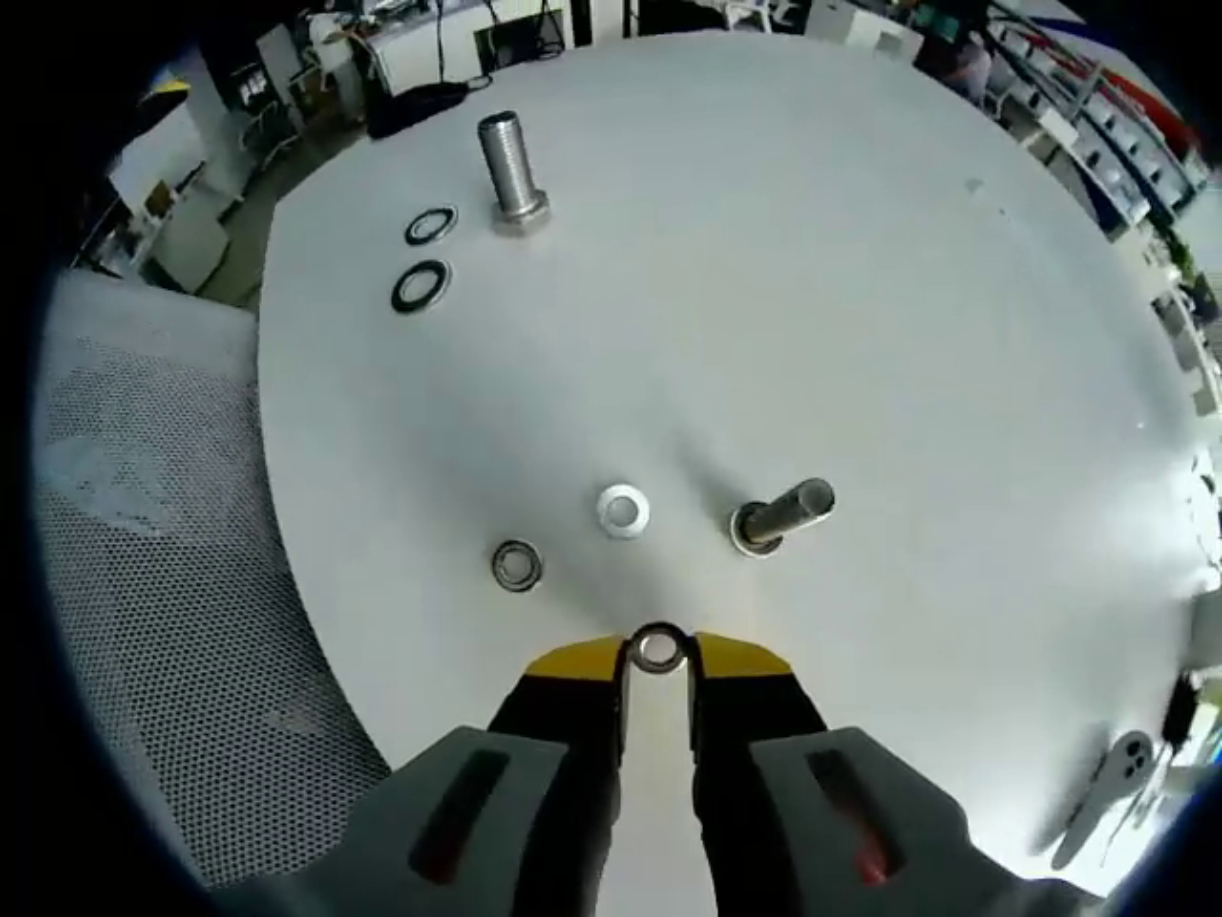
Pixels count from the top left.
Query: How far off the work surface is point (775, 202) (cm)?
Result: Approximately 0.0 centimeters
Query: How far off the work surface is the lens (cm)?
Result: Approximately 14.0 centimeters
